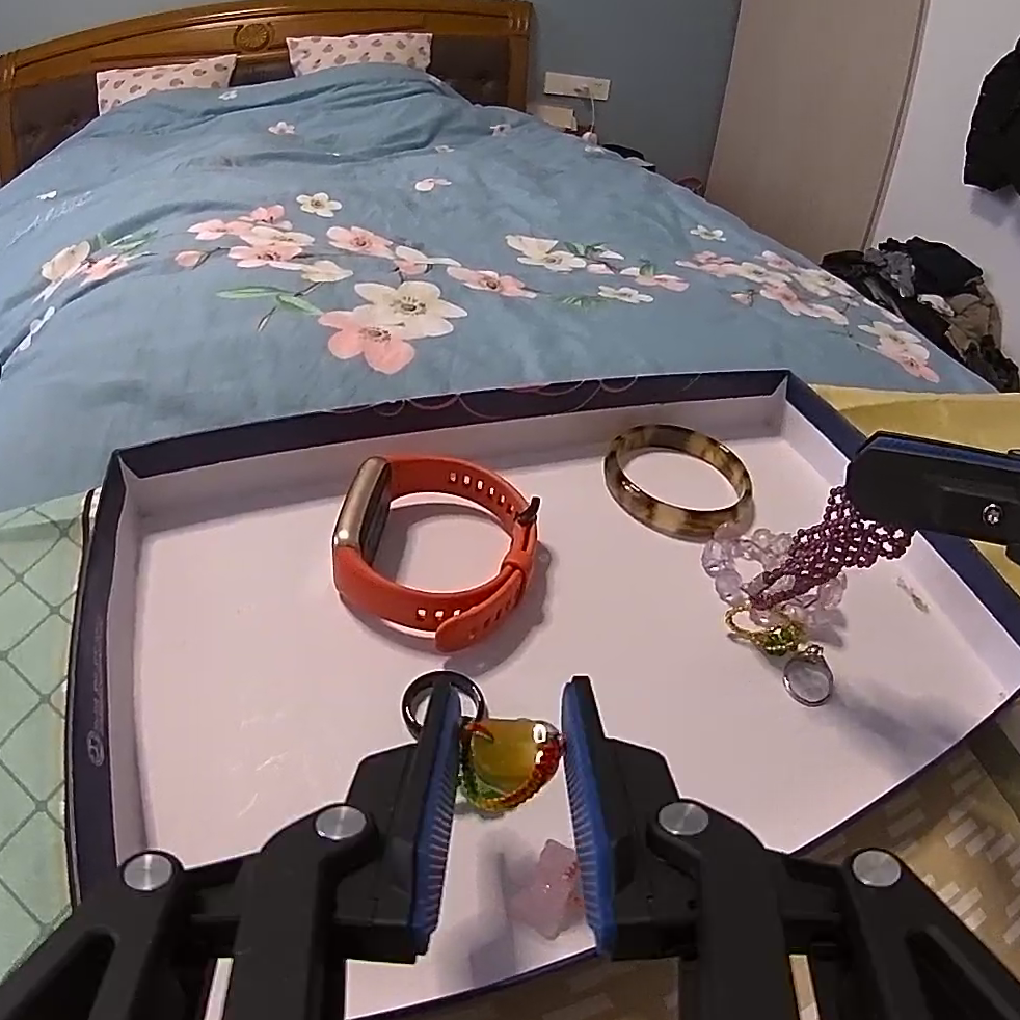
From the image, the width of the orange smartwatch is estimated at 6.1 cm.
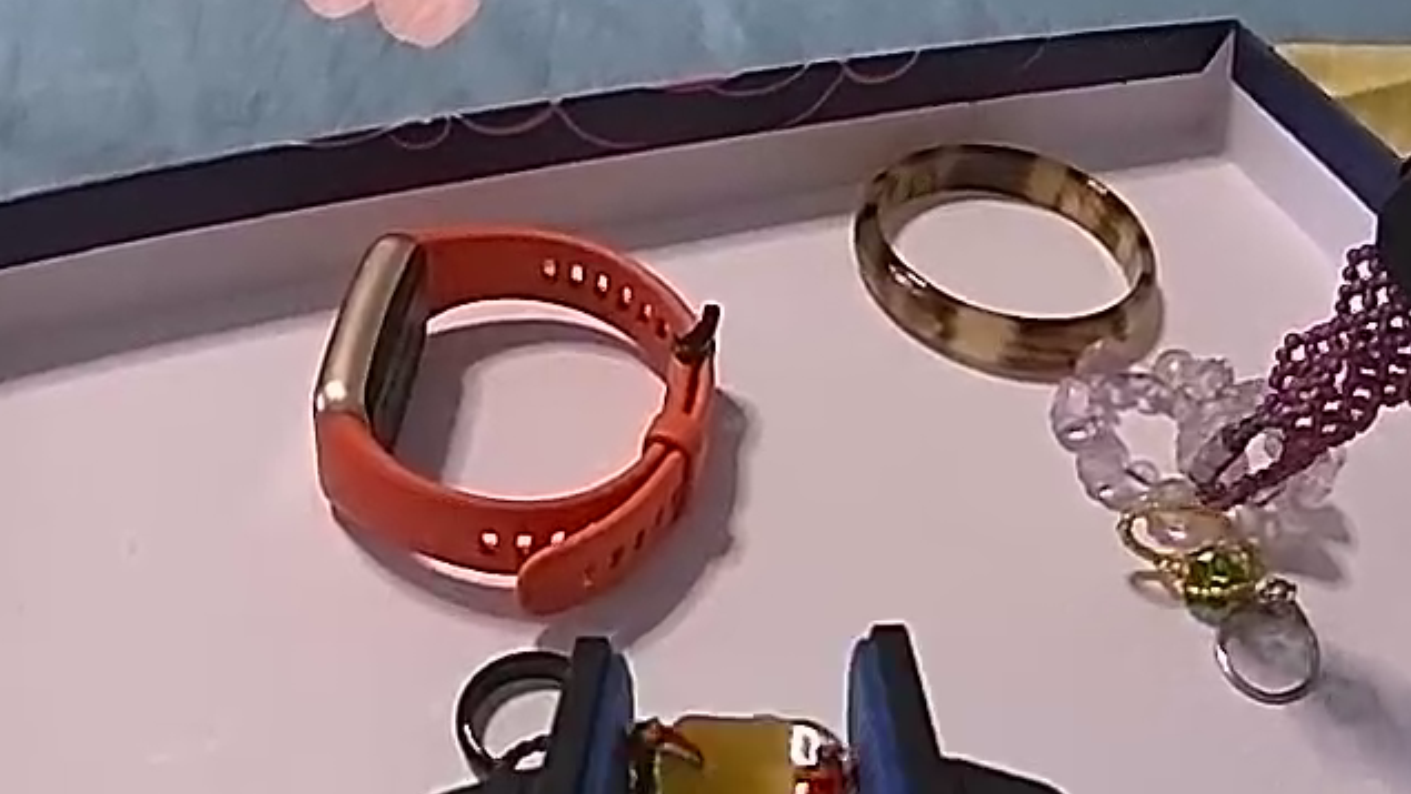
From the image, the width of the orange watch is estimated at 6.1 cm.
